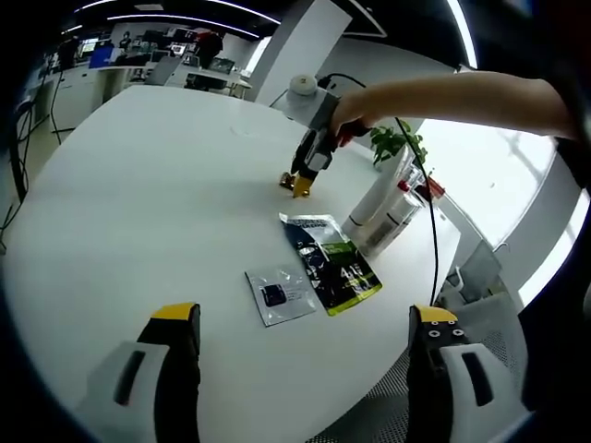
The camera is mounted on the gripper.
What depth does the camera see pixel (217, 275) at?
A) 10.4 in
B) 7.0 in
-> B
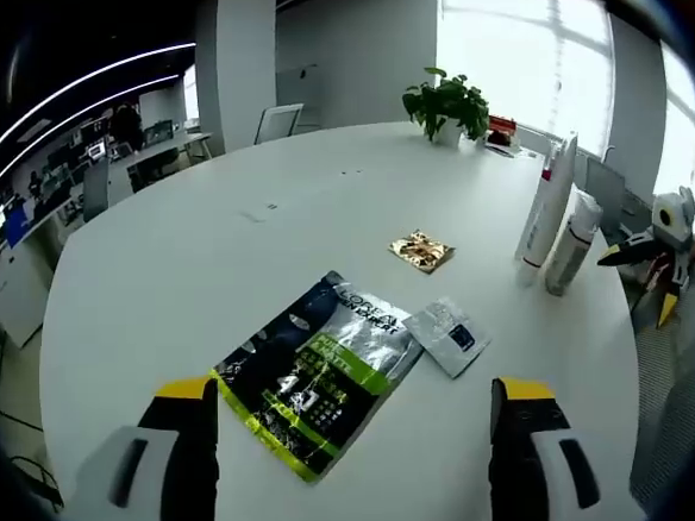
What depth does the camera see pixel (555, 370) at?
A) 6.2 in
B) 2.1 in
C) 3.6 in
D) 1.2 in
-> A
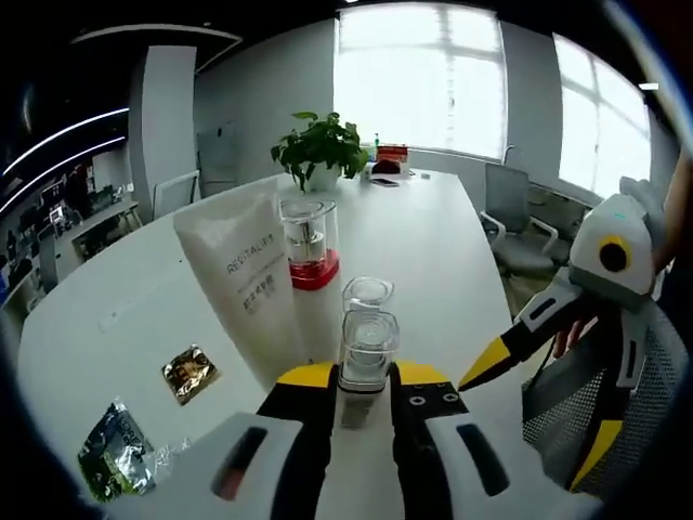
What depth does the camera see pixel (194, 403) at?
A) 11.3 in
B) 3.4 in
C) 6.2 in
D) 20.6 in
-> C
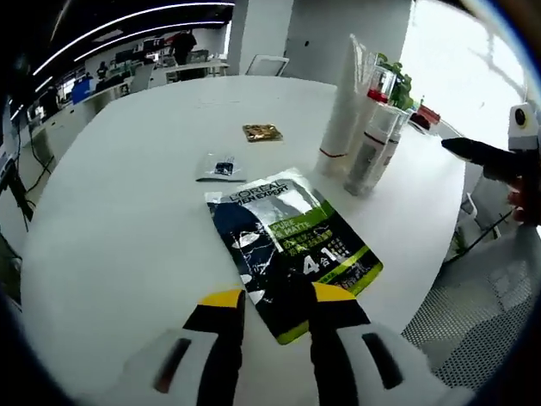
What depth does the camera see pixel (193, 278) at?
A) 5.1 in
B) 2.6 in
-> A
